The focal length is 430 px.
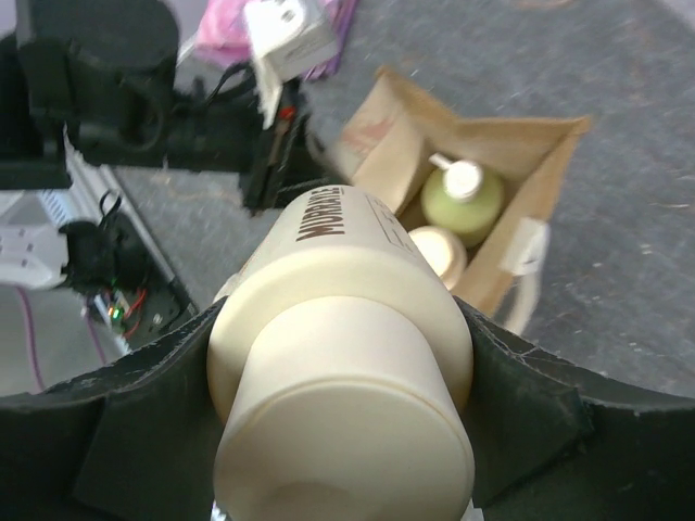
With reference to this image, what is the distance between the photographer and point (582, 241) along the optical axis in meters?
0.489

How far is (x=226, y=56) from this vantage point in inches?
24.41

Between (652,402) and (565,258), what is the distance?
1.572 feet

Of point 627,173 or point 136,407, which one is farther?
point 627,173

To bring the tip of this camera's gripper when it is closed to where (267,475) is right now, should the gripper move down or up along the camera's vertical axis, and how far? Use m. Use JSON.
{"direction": "down", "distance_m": 0.024}

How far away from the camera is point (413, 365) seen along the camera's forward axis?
85 millimetres

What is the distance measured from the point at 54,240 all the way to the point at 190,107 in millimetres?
321

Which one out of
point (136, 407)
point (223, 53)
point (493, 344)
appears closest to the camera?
point (136, 407)

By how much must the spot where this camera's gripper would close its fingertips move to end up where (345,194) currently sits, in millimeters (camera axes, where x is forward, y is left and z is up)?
(24, -1, 44)

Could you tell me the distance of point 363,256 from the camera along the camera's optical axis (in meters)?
0.102

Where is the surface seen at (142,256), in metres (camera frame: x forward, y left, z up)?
(0.608, 0.295, 0.007)

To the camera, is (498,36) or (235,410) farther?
(498,36)

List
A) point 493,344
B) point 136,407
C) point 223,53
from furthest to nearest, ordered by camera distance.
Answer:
point 223,53 > point 493,344 > point 136,407

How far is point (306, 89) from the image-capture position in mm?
605

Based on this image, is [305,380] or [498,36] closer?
[305,380]

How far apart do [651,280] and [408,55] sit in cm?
40.8

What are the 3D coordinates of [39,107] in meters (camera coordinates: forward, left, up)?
(0.222, 0.163, 0.082)

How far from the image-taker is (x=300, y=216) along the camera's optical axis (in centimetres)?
14.6

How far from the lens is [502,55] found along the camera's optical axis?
0.541m

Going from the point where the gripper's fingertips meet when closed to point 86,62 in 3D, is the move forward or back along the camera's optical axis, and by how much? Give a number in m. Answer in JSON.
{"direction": "forward", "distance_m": 0.043}

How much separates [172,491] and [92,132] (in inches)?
9.00

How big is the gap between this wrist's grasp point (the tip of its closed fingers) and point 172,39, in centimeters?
16.3

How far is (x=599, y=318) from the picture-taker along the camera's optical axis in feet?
1.554

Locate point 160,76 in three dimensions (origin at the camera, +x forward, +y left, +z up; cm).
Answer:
(21.1, 9.4, 9.3)

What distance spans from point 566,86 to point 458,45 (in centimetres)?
14.7

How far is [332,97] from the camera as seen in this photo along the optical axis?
0.593 metres
